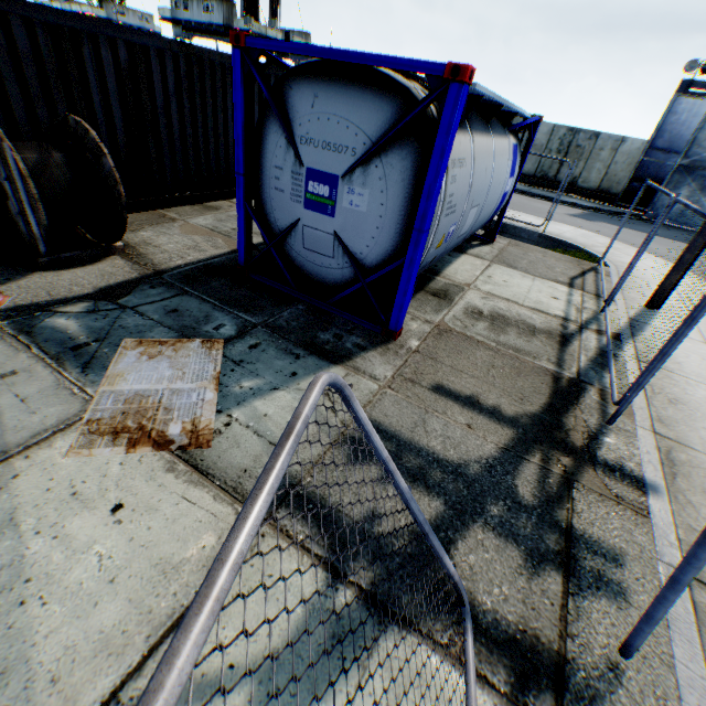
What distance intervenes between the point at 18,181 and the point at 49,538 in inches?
175

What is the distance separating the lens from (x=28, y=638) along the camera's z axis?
1892 mm

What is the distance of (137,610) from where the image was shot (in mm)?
2059

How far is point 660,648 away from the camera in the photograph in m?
2.33

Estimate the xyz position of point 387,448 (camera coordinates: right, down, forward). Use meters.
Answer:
(0.33, 0.90, 3.34)

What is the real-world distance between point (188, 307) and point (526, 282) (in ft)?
22.2

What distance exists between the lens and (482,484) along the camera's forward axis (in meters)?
3.17

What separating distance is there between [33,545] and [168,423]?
1165mm

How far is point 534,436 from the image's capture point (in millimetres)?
3795

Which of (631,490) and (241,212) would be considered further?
(241,212)

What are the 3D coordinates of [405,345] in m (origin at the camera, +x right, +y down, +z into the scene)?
(0.72, -0.10, 4.86)

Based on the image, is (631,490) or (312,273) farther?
(312,273)

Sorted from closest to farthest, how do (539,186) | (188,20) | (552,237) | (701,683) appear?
(701,683) → (552,237) → (539,186) → (188,20)

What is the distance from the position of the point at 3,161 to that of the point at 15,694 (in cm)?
543

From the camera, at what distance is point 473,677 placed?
2.03 meters

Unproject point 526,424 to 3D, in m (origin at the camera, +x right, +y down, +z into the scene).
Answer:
(1.94, 0.79, 3.94)

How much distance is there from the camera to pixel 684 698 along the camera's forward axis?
2.13 meters

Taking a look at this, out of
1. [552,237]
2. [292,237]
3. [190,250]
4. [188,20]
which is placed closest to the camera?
[292,237]

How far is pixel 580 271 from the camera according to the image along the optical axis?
9.04m

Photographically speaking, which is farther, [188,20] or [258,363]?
[188,20]

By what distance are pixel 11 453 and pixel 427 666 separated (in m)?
3.30

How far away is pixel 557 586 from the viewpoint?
101 inches

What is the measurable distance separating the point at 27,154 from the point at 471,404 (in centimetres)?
633
